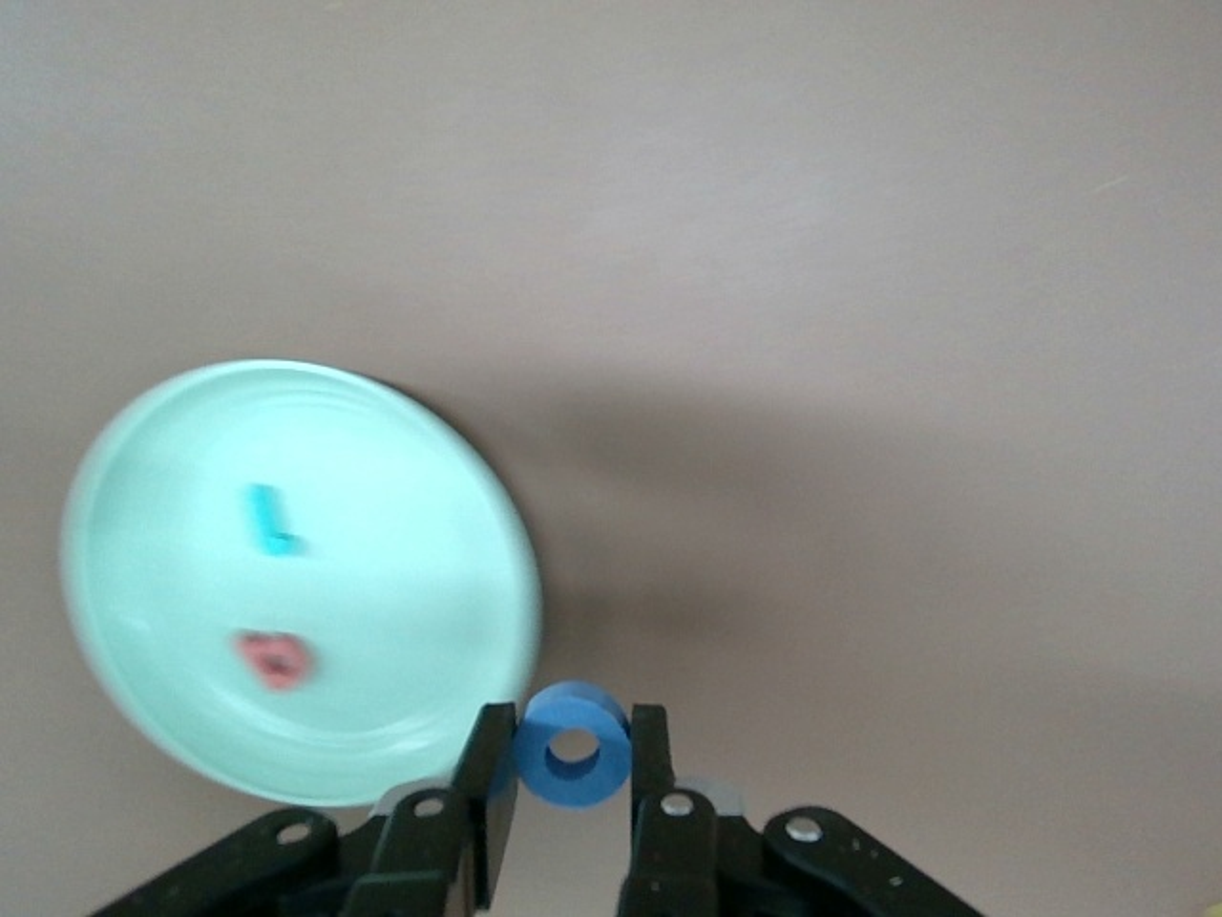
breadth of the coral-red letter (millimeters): 28
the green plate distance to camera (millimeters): 312
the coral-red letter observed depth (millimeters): 334
